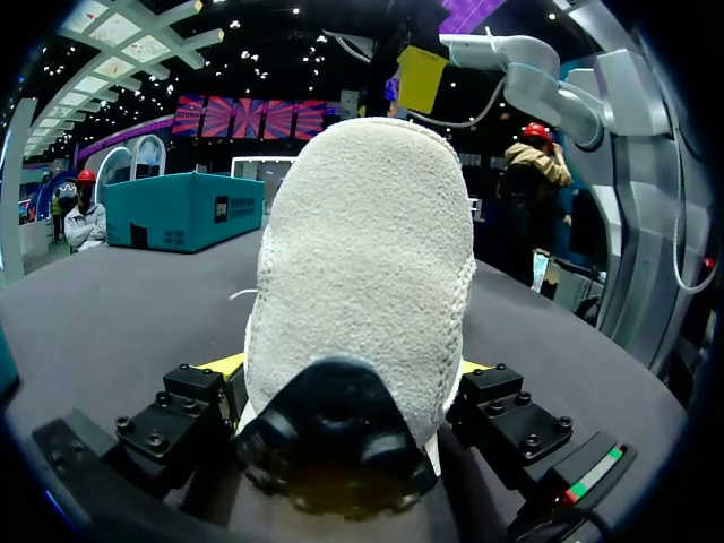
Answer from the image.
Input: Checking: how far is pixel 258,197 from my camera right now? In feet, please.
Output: 2.1ft
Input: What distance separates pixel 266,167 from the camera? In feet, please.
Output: 16.9ft
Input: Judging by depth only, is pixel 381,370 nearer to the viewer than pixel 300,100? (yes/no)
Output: yes
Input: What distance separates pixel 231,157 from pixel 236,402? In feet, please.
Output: 19.0ft
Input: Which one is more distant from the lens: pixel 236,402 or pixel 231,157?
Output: pixel 231,157
